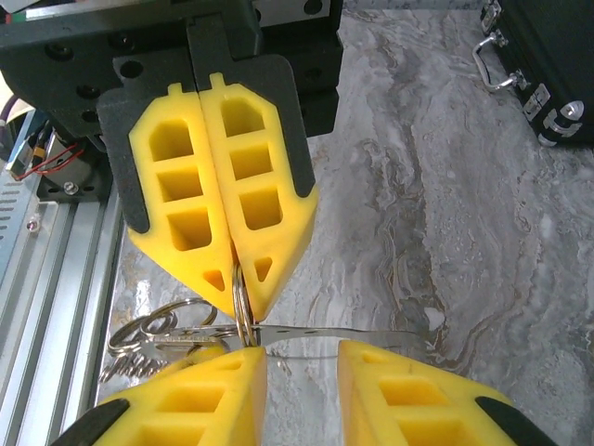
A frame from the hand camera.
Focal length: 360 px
[request] Please tell me the depth of the thin metal blade located at x=333, y=331 as seen from the camera. Give it in millimetres. Just the number.
[reply] 321
[request] What's the difference between how far the surface at x=476, y=106 is and how far the surface at x=411, y=218 is from the camera in millimetres? Just the number.
[reply] 101
[request] Does the surface at x=390, y=358 or the surface at x=510, y=282 sit farther from the camera?
[reply] surface at x=510, y=282
[request] Length of the straight line joining the thin metal blade located at x=333, y=331 and the surface at x=356, y=221 in millimetres? Just the number.
[reply] 120
[request] Out of the surface at x=540, y=48 and the surface at x=356, y=221, which one is the farther away?
[reply] surface at x=540, y=48
[request] What distance separates the surface at x=540, y=48 from the surface at x=411, y=218 in millimetres? Just the number.
[reply] 298
[request] How far back from the lens is the surface at x=483, y=344 in millimetres? Just the number.
[reply] 322
